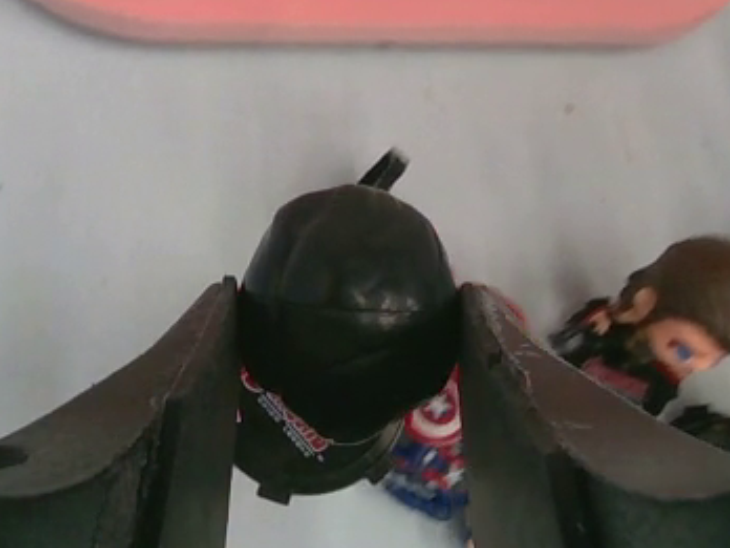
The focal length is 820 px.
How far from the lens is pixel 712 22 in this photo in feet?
1.413

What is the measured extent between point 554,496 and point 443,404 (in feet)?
0.756

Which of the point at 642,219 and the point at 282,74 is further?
the point at 642,219

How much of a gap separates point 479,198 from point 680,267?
10.4 cm

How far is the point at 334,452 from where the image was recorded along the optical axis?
198 millimetres

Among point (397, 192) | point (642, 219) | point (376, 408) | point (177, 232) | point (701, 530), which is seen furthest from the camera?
point (642, 219)

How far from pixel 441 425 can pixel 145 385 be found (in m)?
0.217

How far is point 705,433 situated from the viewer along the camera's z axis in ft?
1.089

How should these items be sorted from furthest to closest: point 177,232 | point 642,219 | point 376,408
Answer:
point 642,219 > point 177,232 > point 376,408

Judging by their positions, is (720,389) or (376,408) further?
(720,389)

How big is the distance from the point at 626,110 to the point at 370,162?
0.450ft

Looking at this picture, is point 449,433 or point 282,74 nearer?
point 449,433

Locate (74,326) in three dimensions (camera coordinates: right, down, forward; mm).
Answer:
(-110, 19, 311)

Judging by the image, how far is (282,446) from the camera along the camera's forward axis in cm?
19.6

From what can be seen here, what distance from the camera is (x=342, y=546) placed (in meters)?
0.314

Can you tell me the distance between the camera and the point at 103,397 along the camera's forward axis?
3.78 inches

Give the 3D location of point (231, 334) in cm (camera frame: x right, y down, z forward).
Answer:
(-2.2, 1.0, 13.3)

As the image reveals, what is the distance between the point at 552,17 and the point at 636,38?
0.050 m

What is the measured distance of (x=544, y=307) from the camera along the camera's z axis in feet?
1.185

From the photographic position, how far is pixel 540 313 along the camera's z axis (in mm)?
359

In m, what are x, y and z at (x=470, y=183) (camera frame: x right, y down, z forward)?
(0.048, -0.041, 0.369)

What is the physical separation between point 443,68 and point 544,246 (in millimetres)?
96

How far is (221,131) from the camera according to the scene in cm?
34.7
